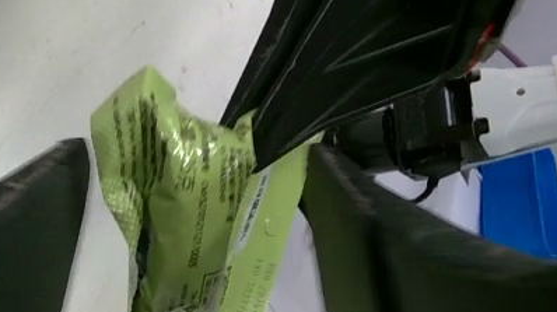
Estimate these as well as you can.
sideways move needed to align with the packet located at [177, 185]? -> Around 0.004 m left.
